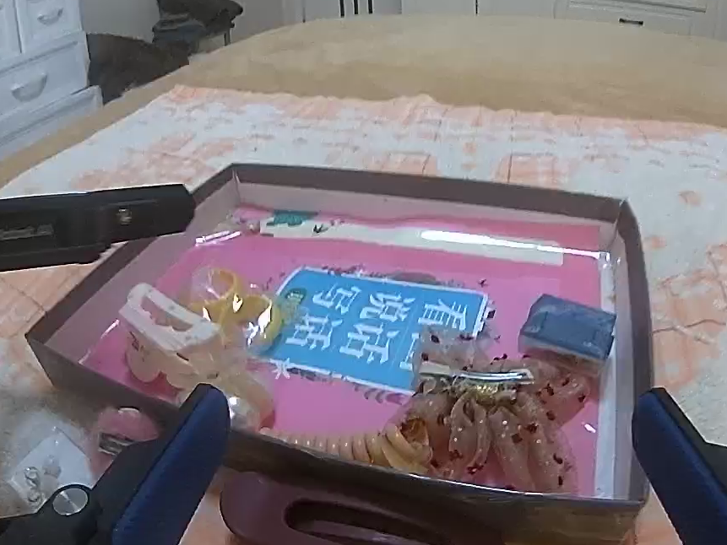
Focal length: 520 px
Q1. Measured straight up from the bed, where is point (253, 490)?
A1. ~0.017 m

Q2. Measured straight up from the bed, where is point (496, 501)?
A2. ~0.027 m

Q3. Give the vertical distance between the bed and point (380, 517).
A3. ~0.015 m

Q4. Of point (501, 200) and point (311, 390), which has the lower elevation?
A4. point (311, 390)

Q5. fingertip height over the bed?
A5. ~0.080 m

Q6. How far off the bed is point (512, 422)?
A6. ~0.022 m

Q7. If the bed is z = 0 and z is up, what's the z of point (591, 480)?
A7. ~0.000 m

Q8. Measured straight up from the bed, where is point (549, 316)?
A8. ~0.025 m

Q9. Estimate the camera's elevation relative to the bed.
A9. ~0.179 m

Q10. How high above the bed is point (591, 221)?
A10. ~0.017 m

